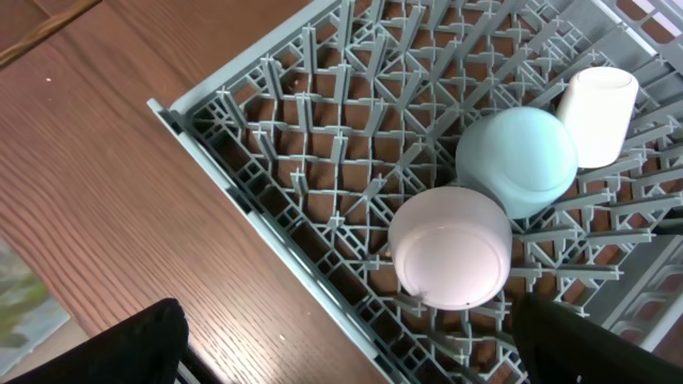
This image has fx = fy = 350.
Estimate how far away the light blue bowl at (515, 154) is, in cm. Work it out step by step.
Physical size ≈ 10.9 cm
Edge pixels: (471, 126), (565, 189)
Size in the image = √((565 - 471)² + (189 - 126)²) = 113 px
Depth = focal length · physical size / size in the image = 350 · 10.9 / 113 = 33.8 cm
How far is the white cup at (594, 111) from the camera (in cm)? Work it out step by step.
Physical size ≈ 10.2 cm
Edge pixels: (580, 166), (606, 68)
Size in the image = √((606 - 580)² + (166 - 68)²) = 101 px
Depth = focal length · physical size / size in the image = 350 · 10.2 / 101 = 35.3 cm
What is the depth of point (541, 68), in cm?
44.3
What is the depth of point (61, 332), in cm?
36.0
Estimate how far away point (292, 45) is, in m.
0.418
